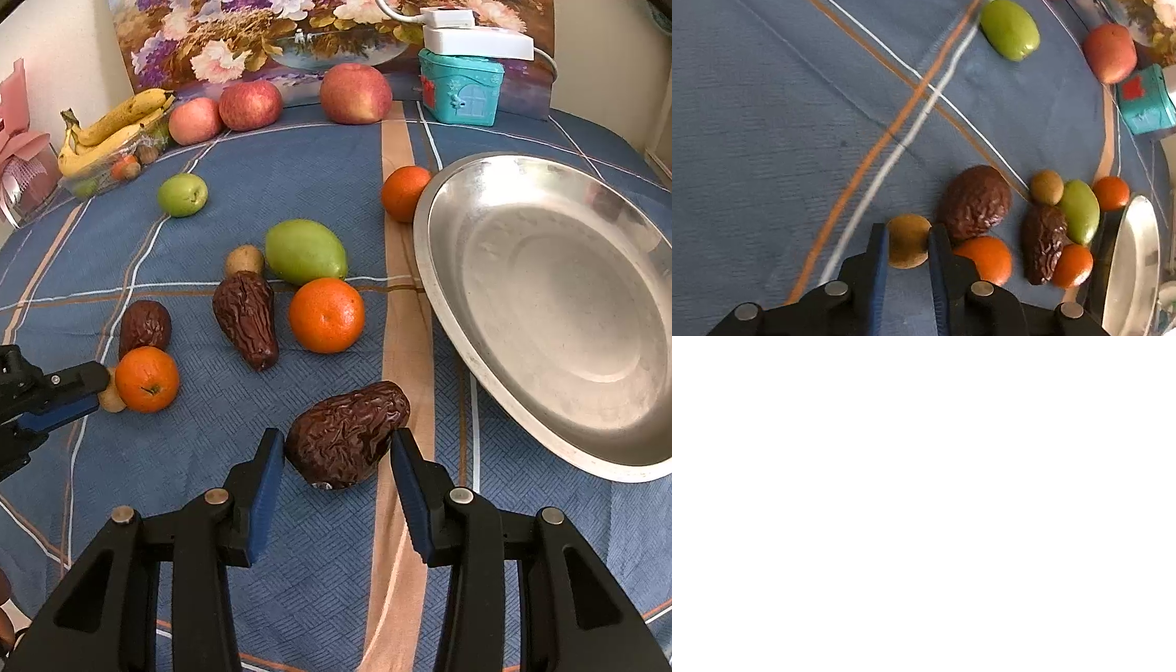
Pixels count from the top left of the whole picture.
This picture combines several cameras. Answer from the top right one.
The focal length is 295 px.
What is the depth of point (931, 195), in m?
0.154
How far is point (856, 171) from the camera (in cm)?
13.6
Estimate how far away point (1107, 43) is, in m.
0.267
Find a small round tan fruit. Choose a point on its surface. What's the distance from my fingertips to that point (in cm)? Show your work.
Where the fingertips would meet: pixel (903, 230), depth ≈ 13.1 cm
Small round tan fruit: pixel (907, 247), depth ≈ 12.4 cm
Ahead = object depth - fingertip depth = 12.4 - 13.1 = -0.7 cm
Right of the fingertips ≈ 0.2 cm
Down from the fingertips ≈ 0.7 cm
Distance = √(ahead² + right² + down²) = √((-0.7)² + 0.2² + 0.7²) = 1.0 cm
